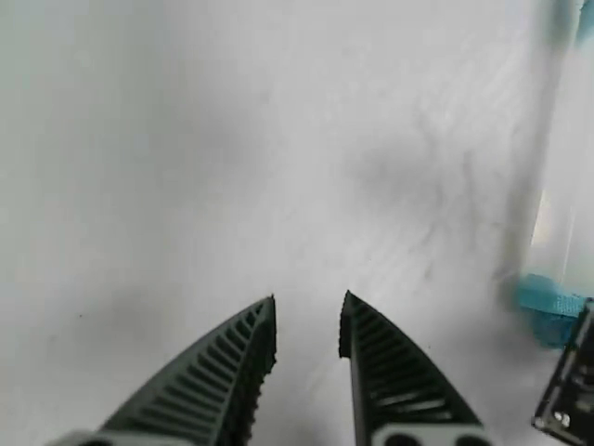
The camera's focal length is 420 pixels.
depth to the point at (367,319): 11.7 cm
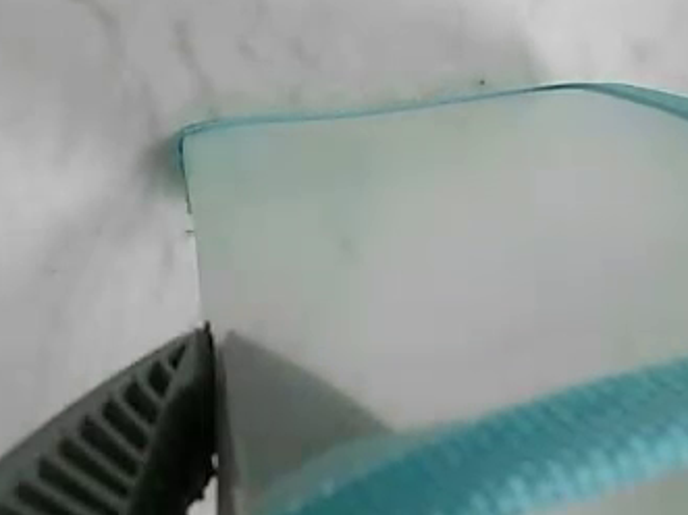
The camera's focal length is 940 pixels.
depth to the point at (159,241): 26.8 cm
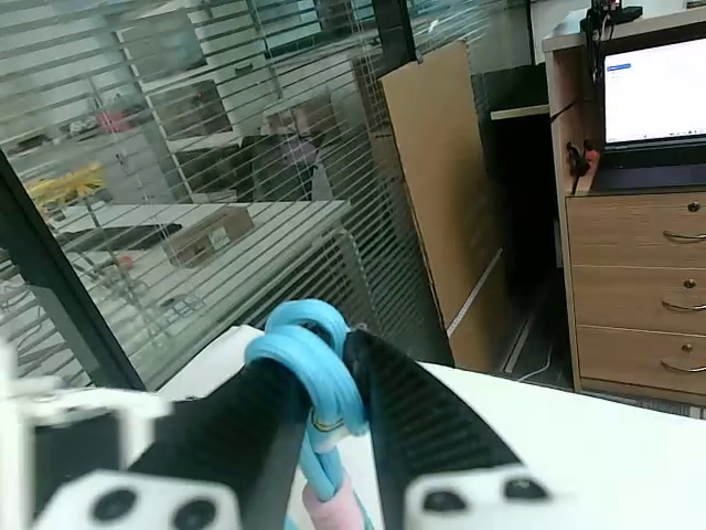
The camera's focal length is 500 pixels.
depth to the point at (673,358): 126.0 cm
